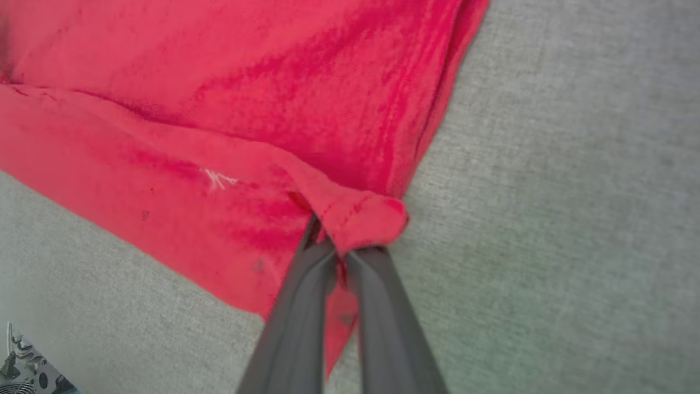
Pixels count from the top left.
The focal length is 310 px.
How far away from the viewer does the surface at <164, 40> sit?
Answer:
0.157m
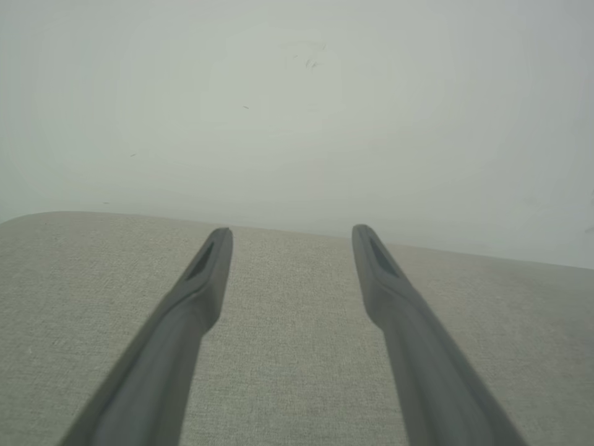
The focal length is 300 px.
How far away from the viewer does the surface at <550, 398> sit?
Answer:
0.254m
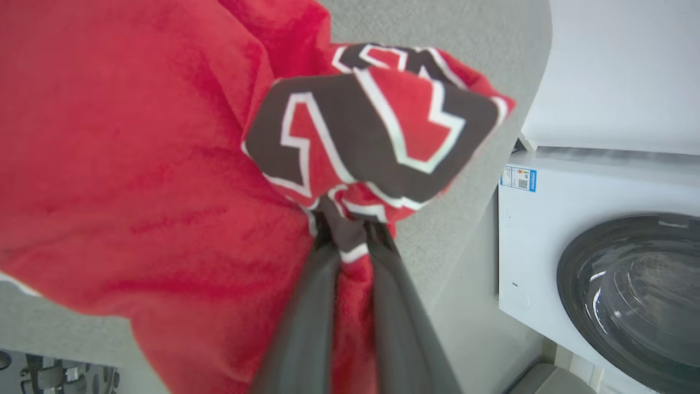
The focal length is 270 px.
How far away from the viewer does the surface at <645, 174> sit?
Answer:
0.516m
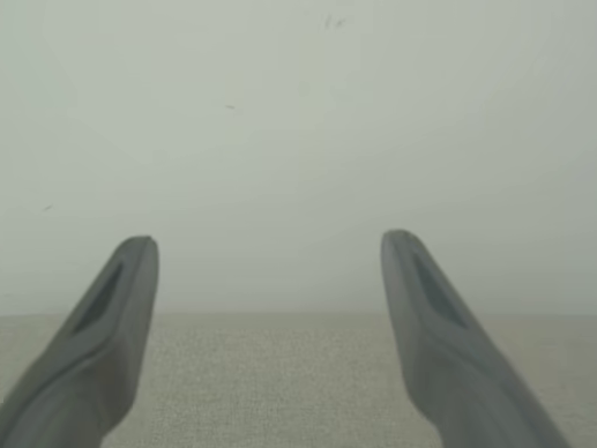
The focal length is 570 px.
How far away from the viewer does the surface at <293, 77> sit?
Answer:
0.622m
